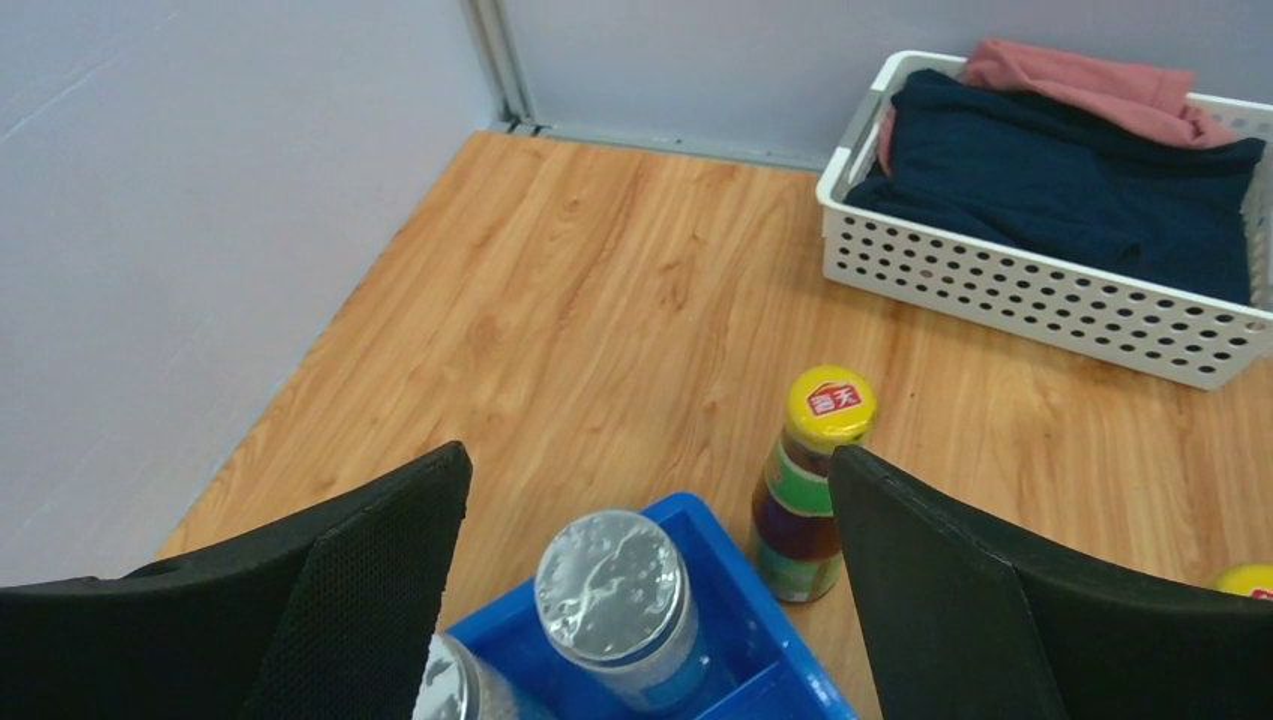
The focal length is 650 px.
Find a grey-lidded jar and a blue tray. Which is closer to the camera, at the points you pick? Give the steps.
Grey-lidded jar: pixel (616, 608), depth ≈ 23.6 cm
Blue tray: pixel (770, 683), depth ≈ 30.3 cm
Compare the depths: 23.6 < 30.3
Closer to the camera: grey-lidded jar
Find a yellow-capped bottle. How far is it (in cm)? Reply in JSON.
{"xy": [793, 543], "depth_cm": 29.7}
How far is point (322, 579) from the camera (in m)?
0.080
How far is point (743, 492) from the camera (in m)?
0.422
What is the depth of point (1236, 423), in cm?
40.9
